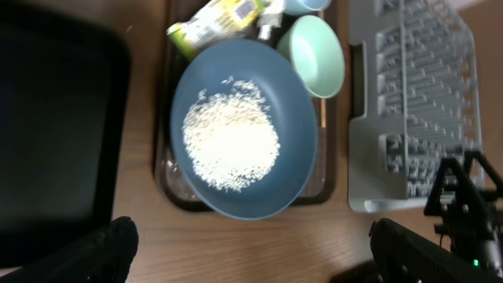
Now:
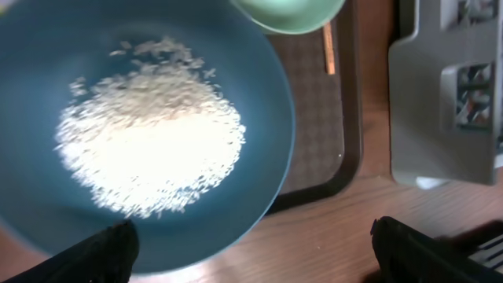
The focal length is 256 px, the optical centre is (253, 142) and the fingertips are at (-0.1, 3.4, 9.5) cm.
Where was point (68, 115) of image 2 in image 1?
[193, 109]
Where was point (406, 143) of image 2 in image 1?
[358, 179]
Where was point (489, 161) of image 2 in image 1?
[404, 188]
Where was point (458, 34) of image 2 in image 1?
[386, 119]
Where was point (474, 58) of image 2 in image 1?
[394, 131]
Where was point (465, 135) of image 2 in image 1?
[391, 174]
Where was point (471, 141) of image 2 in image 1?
[394, 178]
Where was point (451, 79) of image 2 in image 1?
[383, 141]
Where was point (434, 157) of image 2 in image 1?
[375, 186]
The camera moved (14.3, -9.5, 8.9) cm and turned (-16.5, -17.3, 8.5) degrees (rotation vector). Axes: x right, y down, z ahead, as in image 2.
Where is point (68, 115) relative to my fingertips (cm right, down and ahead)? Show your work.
In image 1: (193, 109)
Lens distortion: small
Without the rotation = (193, 109) rotated by (16.5, 17.3, -8.5) degrees = (260, 35)
Parallax in x = 260 - 68 = 192 px
Pixels from centre = 260 - 253 = 7 px
Depth = (focal length * move right - pixels from centre * move ahead) / parallax = (256 * 14.3 - 7 * 8.9) / 192 = (3660.8 - 62.3) / 192 = 3598.5 / 192 = 18.7 cm
Right of the camera = (x - centre x) * depth / focal length = (68 - 253) * 18.7 / 256 = -13.5 cm
Down from the camera = (y - centre y) * depth / focal length = (115 - 142) * 18.7 / 256 = -2.0 cm
Offset = (right, down, depth) - fingertips = (-13.5, -2.0, 18.7) - (-0.1, 3.4, 9.5) = (-13.4, -5.4, 9.2) cm
Would closing now pinch that exact spot? no
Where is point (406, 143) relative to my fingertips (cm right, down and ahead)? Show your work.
In image 1: (358, 179)
Lens distortion: small
Without the rotation = (358, 179) rotated by (16.5, 17.3, -8.5) degrees = (466, 78)
Parallax in y = 78 - 143 = -65 px
Pixels from centre = 78 - 142 = -64 px
Depth = (focal length * move down - pixels from centre * move ahead) / parallax = (256 * (-9.5) - (-64) * 8.9) / (-65) = (-2432 - (-569.6)) / (-65) = -1862.4 / (-65) = 28.7 cm
Right of the camera ≈ 17.4 cm
Down from the camera ≈ 0.1 cm
Offset = (right, down, depth) - fingertips = (17.4, 0.1, 28.7) - (-0.1, 3.4, 9.5) = (17.5, -3.3, 19.2) cm
Would closing now pinch that exact spot? no
